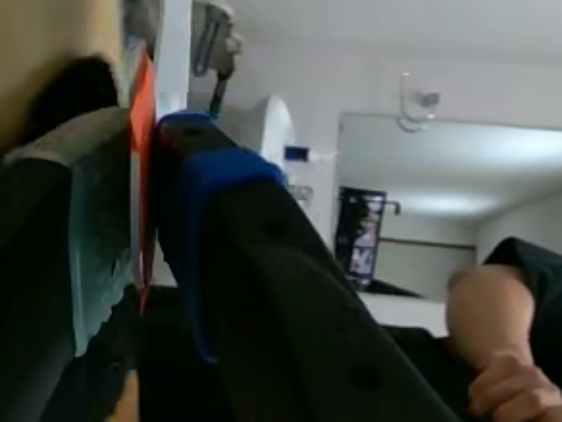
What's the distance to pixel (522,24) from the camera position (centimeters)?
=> 223.3 centimeters
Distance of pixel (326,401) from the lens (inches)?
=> 2.6 inches
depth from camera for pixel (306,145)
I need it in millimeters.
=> 2659 millimeters
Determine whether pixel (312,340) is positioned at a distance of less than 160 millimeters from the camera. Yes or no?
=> yes
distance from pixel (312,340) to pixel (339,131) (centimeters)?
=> 262.9 centimeters
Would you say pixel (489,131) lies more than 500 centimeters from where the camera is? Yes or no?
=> no
